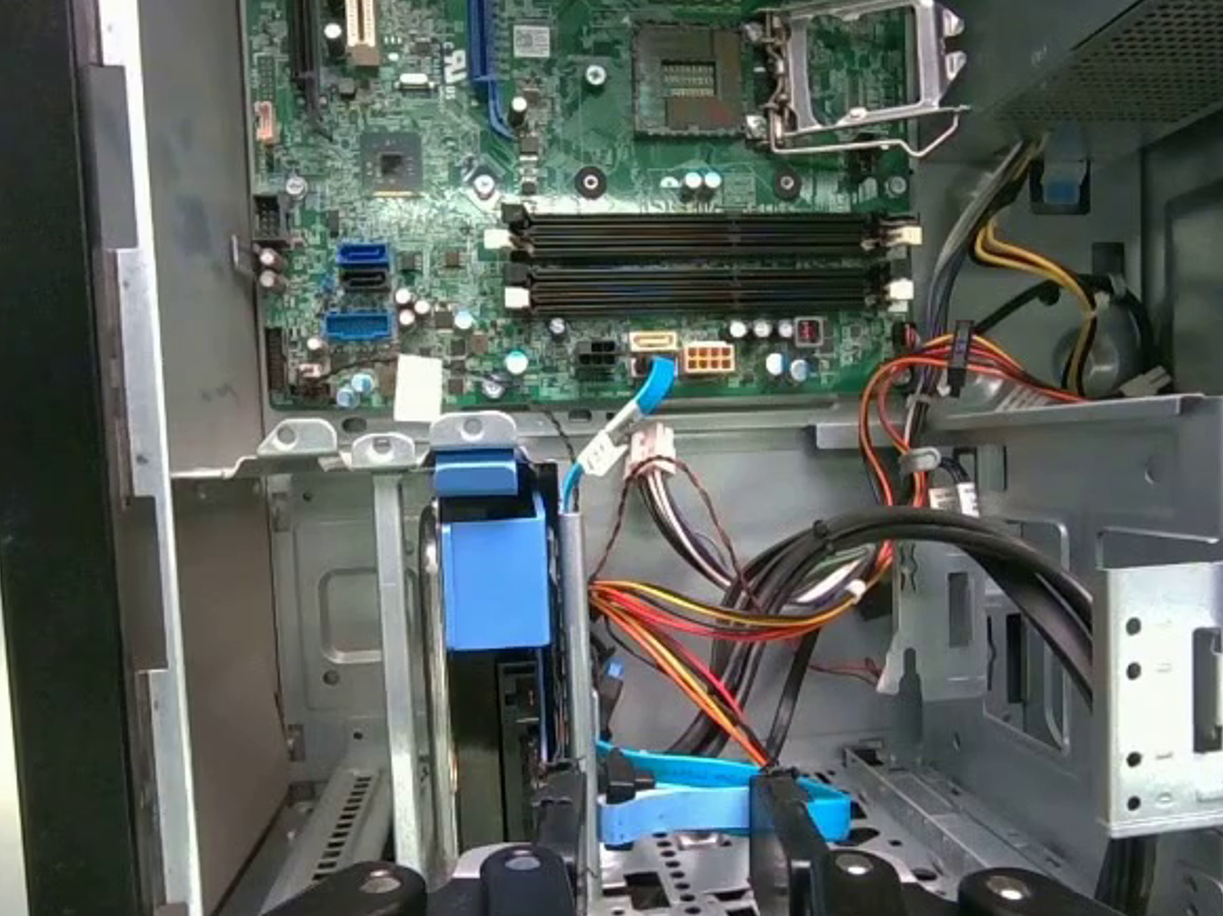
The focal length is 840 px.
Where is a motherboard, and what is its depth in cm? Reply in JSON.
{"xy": [525, 188], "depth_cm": 30.7}
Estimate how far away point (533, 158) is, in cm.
30.8
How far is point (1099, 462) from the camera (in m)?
0.23
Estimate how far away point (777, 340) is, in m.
0.32
